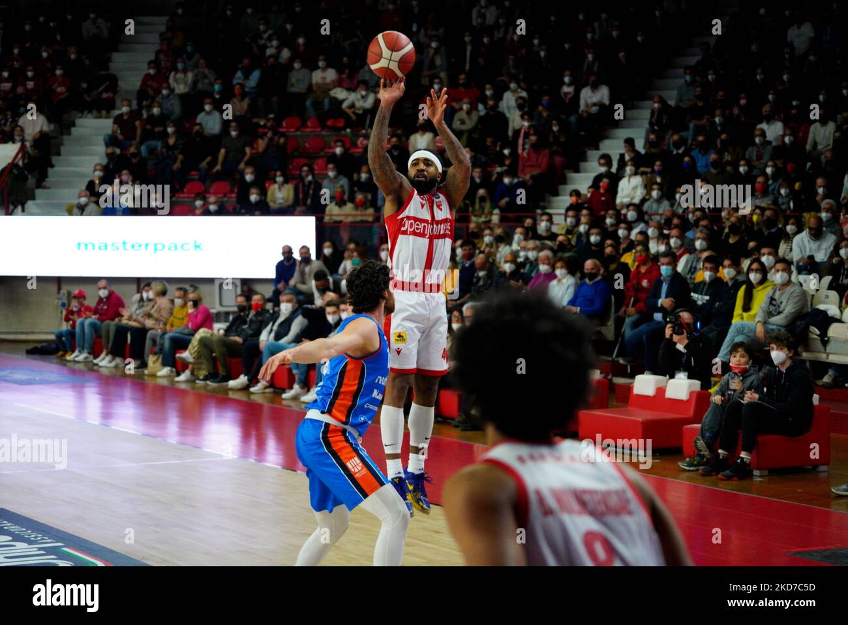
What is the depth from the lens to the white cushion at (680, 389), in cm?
985.2
